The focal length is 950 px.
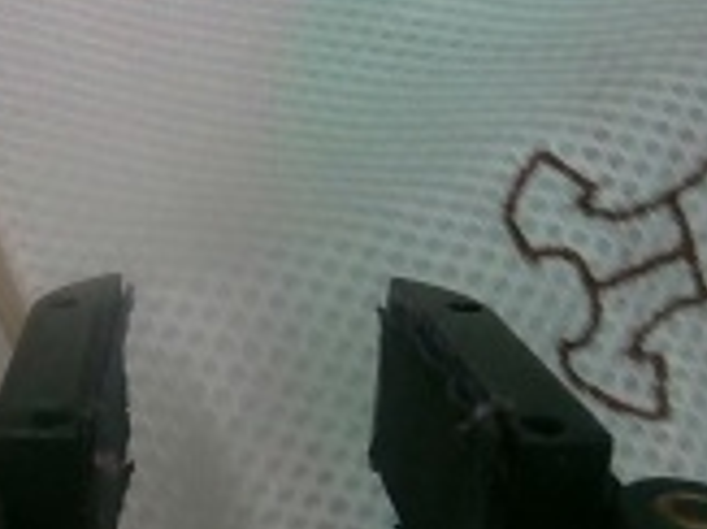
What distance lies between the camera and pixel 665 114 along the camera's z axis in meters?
0.185

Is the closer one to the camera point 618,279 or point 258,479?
point 258,479

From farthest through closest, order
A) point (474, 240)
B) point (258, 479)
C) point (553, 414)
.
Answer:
1. point (474, 240)
2. point (258, 479)
3. point (553, 414)

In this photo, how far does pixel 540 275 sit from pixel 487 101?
38 mm

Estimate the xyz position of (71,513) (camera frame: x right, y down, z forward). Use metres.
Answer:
(-0.022, 0.020, 0.071)

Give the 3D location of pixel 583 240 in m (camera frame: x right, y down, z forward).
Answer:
(0.038, -0.004, 0.172)

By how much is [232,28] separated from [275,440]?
0.292 ft

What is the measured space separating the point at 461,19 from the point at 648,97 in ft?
0.127

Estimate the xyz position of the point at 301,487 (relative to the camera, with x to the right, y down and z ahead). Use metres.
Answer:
(-0.008, 0.034, 0.144)

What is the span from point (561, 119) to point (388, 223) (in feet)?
0.131

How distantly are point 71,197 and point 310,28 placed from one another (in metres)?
0.062

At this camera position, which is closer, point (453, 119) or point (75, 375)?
point (75, 375)

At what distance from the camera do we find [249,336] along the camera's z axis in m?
0.153

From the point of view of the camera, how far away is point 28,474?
0.070 metres

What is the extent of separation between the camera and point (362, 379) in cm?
15.3

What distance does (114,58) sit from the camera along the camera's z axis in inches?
7.20

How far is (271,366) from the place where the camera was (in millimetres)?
151

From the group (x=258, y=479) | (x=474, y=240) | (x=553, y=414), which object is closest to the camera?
(x=553, y=414)

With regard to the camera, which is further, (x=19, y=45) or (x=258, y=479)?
(x=19, y=45)

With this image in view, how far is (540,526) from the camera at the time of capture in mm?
75

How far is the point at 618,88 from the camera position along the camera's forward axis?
18.8cm

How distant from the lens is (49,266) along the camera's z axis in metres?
0.157
